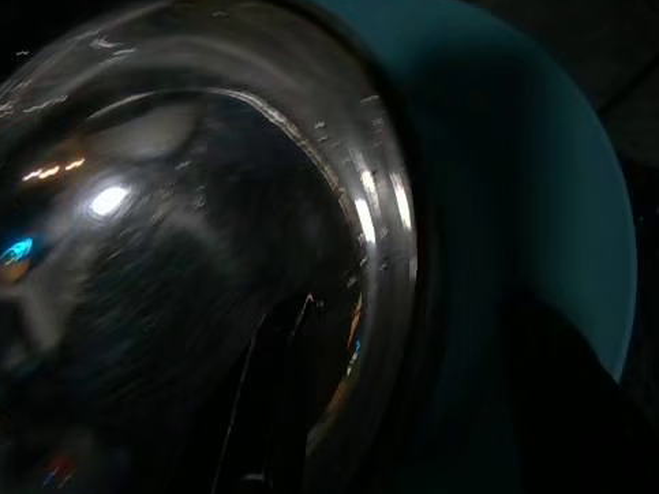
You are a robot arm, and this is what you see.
How far back from the lens is pixel (318, 182)? 14.1 centimetres
From this vantage point, how far off is pixel (244, 104)? 15.7 centimetres
Does pixel (502, 52) fall at a range of less than 40 centimetres from the camera? True or false? True
How far away does pixel (97, 382) sit from the point where this was shot? 15.6 centimetres
Give me the depth of pixel (146, 399). 14.9 centimetres
How far is pixel (51, 337) from where the picture was taken? 16.4 centimetres
Distance of pixel (111, 298) from the lens? 16.2 centimetres
